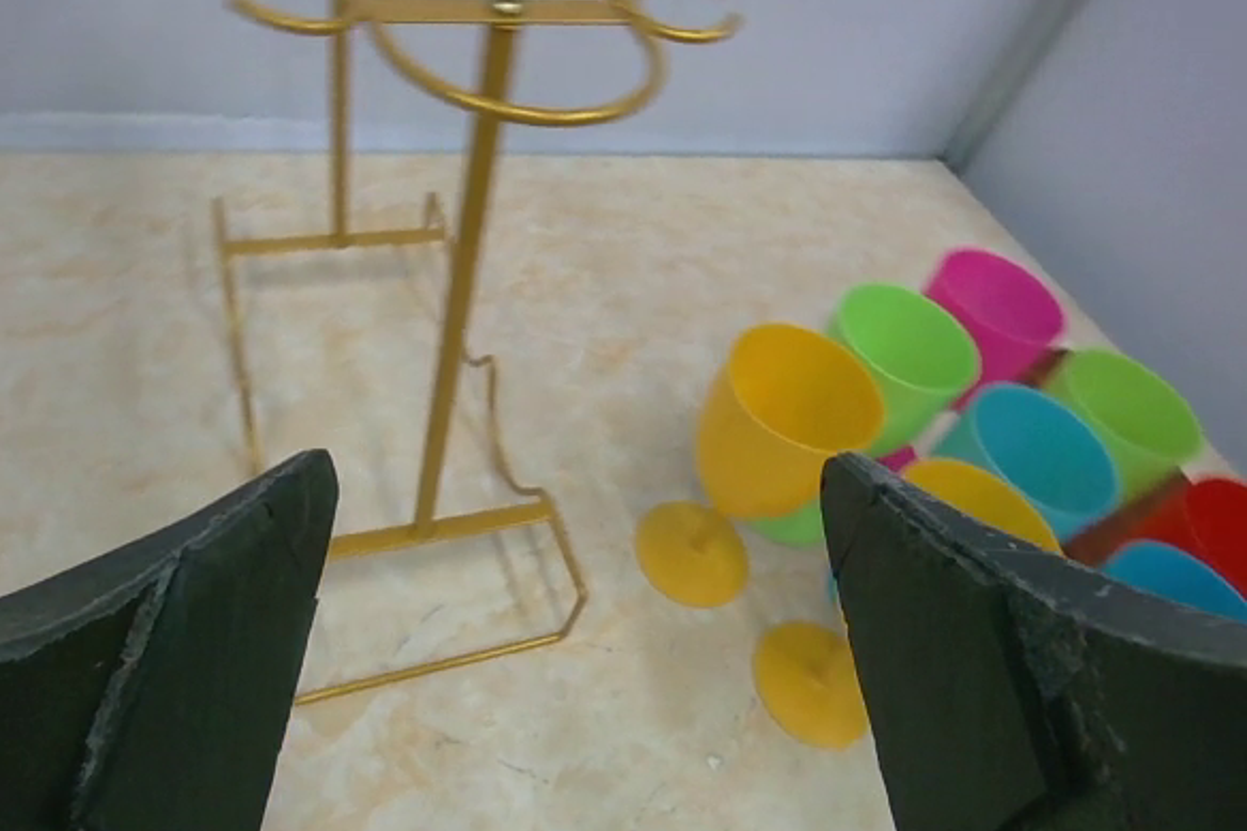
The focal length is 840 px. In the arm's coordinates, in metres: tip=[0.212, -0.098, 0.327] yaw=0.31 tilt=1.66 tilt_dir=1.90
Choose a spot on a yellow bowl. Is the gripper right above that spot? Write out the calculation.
Yellow bowl: at (793, 400)
Going straight down, the gripper lands: below the picture
Error right in the picture ~ 0.160 m
Error up in the picture ~ 0.214 m
Picture right, in the arm's axes = (cos(yaw), sin(yaw)) = (cos(0.31), sin(0.31)) = (0.952, 0.305)
Picture up, in the arm's axes = (-sin(yaw), cos(yaw)) = (-0.305, 0.952)
Move = error right * picture right + error up * picture up = 0.160 * (0.952, 0.305) + 0.214 * (-0.305, 0.952) = (0.087, 0.253) m
New position = tip + move = (0.212, -0.098) + (0.087, 0.253) = (0.299, 0.155) m
Distance to move = sqrt(0.087**2 + 0.253**2) = 0.268 m
Lined up (within 0.02 m)? 0.268 >= 0.02, so no
